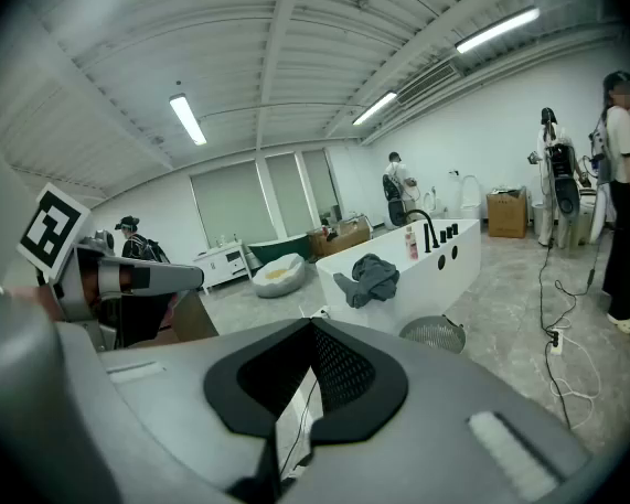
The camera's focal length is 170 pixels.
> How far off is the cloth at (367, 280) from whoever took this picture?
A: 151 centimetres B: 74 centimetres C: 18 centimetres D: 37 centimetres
B: 74 centimetres
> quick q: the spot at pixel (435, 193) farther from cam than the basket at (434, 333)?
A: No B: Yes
B: Yes
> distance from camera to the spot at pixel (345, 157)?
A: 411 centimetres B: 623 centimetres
A: 411 centimetres
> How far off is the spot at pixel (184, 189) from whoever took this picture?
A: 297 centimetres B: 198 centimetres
A: 297 centimetres
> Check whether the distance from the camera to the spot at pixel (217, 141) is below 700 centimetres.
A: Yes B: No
A: Yes
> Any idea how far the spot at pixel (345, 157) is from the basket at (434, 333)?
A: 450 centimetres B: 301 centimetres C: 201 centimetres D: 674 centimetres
A: 450 centimetres
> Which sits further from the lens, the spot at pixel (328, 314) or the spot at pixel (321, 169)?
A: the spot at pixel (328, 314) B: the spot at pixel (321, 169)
B: the spot at pixel (321, 169)
